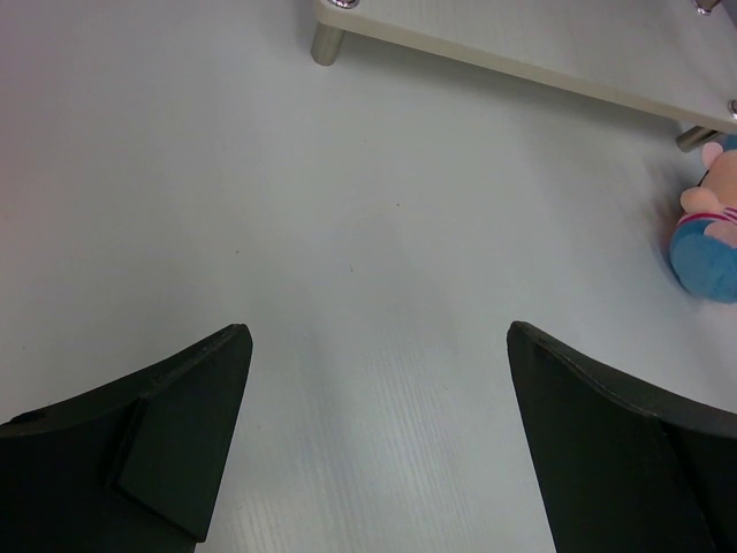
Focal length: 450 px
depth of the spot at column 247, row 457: 0.28 m.
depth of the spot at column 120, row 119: 0.32 m.
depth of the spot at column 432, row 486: 0.31 m.
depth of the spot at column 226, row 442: 0.13 m.
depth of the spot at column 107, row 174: 0.31 m.
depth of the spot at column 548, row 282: 0.41 m.
